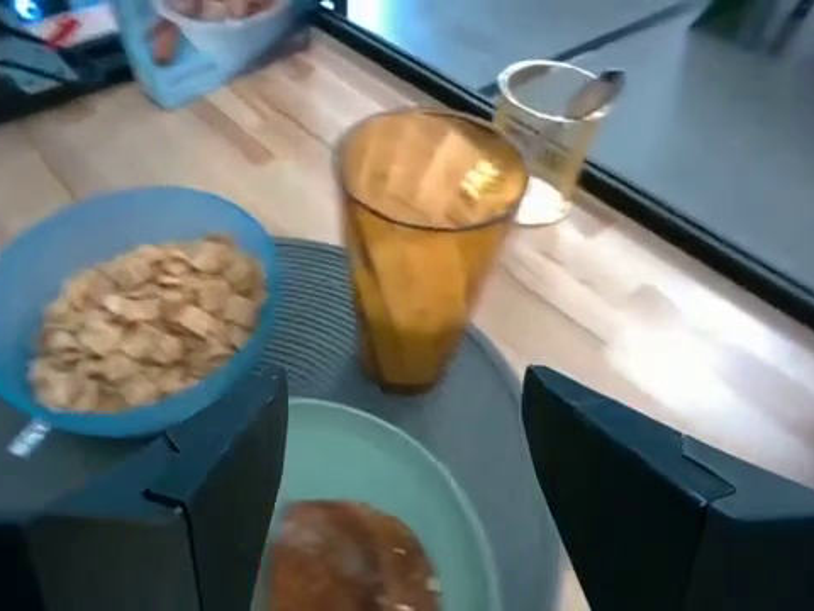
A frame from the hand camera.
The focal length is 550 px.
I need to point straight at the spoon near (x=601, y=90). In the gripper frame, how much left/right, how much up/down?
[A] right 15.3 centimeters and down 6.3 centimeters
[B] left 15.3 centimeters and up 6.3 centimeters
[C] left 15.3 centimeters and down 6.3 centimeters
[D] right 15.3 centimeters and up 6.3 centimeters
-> D
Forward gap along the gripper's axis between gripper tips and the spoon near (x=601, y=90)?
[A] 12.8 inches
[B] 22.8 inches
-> A
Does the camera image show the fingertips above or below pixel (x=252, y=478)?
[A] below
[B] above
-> B
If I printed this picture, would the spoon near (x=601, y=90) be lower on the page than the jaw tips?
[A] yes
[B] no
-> B
